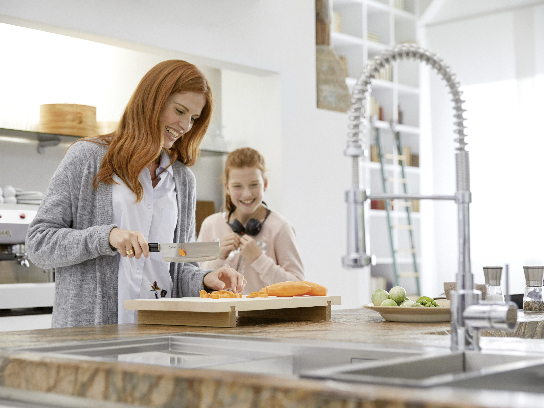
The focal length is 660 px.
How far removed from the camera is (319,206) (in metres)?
4.71

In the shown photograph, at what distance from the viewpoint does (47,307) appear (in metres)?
3.42

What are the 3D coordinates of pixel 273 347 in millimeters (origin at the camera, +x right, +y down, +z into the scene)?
(3, 273, 1247)

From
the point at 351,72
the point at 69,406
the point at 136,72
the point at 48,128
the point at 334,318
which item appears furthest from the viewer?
the point at 351,72

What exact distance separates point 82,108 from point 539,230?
4.82 metres

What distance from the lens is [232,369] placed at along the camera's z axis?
3.60ft

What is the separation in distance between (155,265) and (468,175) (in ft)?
4.04

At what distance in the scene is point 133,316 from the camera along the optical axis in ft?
6.63

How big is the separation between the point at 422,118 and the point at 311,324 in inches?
252

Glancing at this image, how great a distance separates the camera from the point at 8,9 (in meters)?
3.14

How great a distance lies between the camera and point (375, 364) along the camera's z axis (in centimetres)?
92

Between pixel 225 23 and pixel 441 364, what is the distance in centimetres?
344

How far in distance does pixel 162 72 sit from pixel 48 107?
5.77 feet

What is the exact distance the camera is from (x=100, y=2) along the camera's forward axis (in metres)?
3.49

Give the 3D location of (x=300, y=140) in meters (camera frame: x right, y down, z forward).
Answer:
(0.20, -0.44, 4.58)

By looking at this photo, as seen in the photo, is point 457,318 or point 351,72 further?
point 351,72

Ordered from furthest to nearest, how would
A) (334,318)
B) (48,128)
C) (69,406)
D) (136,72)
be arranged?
(136,72) > (48,128) > (334,318) > (69,406)

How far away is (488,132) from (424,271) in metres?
1.73

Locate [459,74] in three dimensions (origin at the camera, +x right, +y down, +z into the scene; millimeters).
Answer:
(2117, -1459, 7436)

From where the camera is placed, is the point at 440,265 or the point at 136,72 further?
the point at 440,265

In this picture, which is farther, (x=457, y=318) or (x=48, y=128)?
(x=48, y=128)

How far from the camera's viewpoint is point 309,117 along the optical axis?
15.3ft

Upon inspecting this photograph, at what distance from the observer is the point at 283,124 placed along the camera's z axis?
443cm
